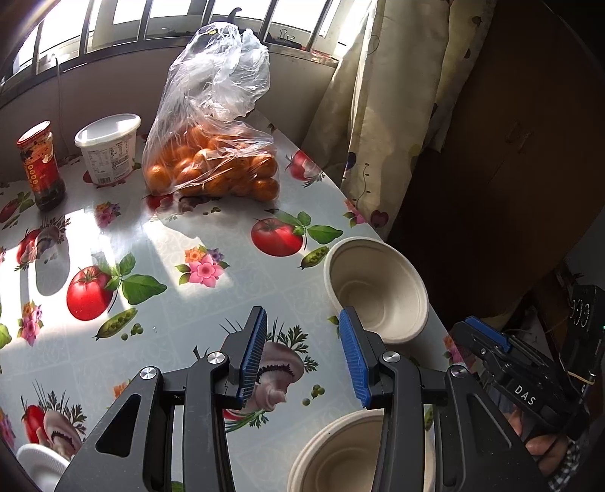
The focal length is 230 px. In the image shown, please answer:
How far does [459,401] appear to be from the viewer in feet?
0.160

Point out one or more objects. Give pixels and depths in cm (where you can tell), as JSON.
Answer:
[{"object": "curtain", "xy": [382, 114], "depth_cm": 38.2}, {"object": "red jar", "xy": [40, 167]}, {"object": "white tub", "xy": [108, 148]}, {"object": "beige paper bowl", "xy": [378, 288], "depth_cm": 28.4}, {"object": "table", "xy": [170, 265], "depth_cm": 22.8}]

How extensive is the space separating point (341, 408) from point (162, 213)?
31.4 centimetres

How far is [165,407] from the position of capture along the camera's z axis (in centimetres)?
6.1

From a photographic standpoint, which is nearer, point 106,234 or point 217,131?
point 106,234

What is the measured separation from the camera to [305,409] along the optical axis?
178 millimetres

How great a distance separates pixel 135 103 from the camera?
1.077 feet

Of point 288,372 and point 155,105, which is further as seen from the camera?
point 155,105

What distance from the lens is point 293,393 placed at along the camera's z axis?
0.186 m

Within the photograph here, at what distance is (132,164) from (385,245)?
0.410 meters

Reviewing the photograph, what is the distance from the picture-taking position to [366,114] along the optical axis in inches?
15.46

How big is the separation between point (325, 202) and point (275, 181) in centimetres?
8.8

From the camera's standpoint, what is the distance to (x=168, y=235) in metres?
0.250

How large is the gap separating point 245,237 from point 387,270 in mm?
183

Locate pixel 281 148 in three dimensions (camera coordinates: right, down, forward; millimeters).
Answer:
(-37, -199, 408)

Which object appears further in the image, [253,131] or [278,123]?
[278,123]

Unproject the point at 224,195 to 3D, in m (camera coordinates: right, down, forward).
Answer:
(-0.111, -0.084, 0.316)

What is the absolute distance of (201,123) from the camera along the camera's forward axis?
26.2 centimetres
